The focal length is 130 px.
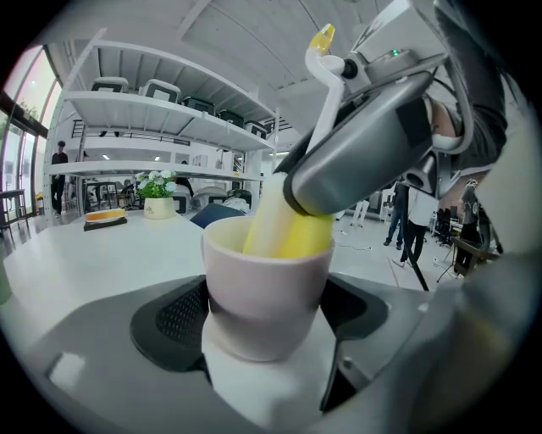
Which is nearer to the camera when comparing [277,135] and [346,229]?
[277,135]

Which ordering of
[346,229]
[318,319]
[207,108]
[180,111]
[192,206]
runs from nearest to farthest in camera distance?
[318,319]
[180,111]
[207,108]
[192,206]
[346,229]

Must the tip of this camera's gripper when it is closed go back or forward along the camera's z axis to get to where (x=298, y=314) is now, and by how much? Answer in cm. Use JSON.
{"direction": "back", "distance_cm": 5.6}

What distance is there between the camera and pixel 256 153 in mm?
1784

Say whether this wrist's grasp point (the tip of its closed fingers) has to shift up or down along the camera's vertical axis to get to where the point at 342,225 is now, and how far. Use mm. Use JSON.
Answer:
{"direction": "down", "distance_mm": 235}

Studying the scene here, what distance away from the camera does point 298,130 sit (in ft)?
9.629

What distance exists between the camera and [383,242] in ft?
7.603

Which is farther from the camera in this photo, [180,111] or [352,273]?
[352,273]

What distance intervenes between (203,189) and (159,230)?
1007 millimetres

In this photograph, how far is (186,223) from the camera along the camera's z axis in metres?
0.381

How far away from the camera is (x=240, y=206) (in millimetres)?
1254

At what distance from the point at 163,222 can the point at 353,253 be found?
243.3 cm

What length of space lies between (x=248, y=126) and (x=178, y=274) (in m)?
1.544

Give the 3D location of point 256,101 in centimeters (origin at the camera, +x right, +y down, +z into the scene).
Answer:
(-13.3, -121.3, 108.4)

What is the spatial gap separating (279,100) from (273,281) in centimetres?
309.1

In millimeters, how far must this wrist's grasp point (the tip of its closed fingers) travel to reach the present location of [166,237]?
289

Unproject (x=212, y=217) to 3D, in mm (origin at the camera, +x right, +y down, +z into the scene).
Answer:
(-195, 7, 427)

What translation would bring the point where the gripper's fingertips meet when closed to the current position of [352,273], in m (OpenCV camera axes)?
(1.082, 0.700, 1.290)

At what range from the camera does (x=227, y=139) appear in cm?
124.6

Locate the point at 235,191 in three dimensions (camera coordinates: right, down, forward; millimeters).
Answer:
(-412, -306, 1558)

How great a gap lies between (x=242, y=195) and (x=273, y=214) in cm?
155.0

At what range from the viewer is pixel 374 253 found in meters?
1.871

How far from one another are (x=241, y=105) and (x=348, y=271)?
7.900 ft

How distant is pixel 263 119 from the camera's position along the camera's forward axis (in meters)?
1.470

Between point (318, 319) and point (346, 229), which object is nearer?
point (318, 319)

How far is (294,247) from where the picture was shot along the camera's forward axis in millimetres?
60

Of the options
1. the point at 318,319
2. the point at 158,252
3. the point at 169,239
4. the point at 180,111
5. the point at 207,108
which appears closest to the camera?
the point at 318,319
